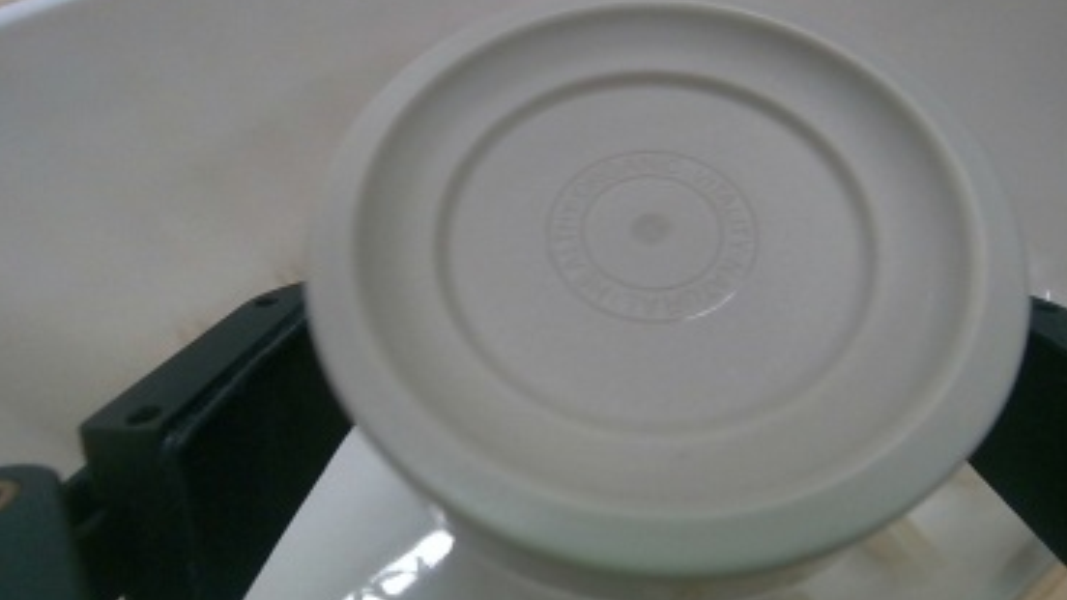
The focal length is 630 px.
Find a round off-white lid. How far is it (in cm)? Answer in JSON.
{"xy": [671, 308], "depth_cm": 7.1}
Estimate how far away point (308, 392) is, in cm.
7.8
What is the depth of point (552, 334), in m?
0.069
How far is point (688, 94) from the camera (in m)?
0.088
